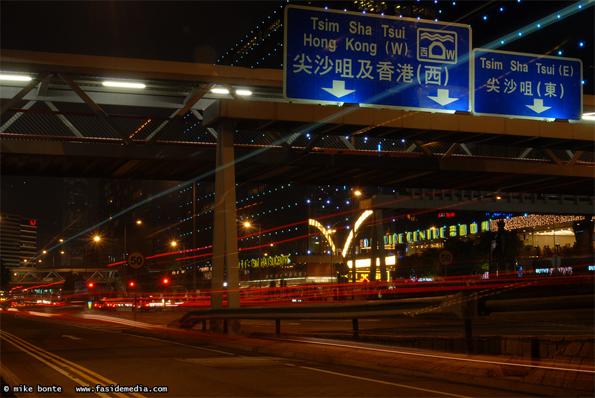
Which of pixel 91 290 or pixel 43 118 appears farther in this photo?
pixel 91 290

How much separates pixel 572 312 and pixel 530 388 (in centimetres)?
120

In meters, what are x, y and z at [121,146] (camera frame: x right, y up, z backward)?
(-6.14, 1.82, -21.31)

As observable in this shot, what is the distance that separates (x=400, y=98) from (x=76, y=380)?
11123 millimetres

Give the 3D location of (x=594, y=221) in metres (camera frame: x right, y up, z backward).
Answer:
(23.30, -1.80, -47.81)

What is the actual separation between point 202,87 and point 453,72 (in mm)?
8602

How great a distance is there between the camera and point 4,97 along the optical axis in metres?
21.5

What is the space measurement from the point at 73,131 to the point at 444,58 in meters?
13.2

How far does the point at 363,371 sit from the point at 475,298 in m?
2.40

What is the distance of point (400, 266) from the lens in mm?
76625

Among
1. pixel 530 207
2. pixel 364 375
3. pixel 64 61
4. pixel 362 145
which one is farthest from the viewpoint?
pixel 530 207

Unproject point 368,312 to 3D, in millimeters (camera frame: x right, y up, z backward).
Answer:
(1503, -2384, -12836)

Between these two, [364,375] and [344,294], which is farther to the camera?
[344,294]

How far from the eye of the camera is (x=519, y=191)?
32.2m

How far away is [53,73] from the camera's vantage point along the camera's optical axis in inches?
774

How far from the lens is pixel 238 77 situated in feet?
67.4

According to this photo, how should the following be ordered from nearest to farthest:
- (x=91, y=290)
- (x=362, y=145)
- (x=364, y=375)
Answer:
1. (x=364, y=375)
2. (x=362, y=145)
3. (x=91, y=290)

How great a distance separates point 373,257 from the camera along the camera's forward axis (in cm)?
6312

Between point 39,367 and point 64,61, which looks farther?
point 64,61

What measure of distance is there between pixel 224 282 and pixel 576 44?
71328mm

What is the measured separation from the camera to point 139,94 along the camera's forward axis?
22.4 meters

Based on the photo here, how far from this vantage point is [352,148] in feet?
77.9

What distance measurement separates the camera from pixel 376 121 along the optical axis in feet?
58.7
